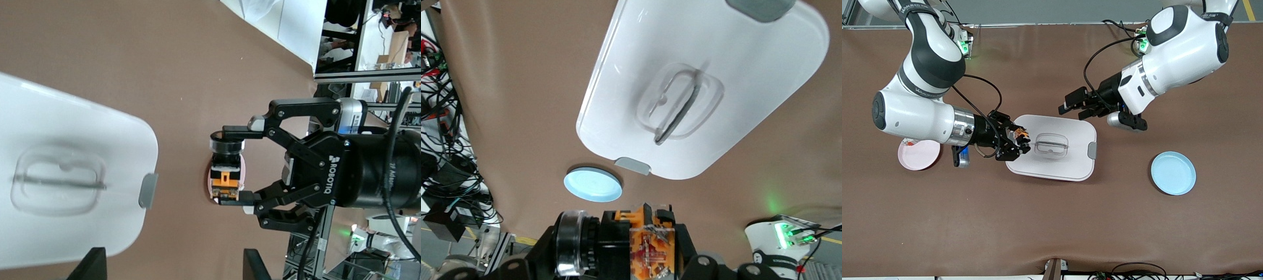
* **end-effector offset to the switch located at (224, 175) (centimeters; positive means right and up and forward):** (4.2, 3.9, 11.7)
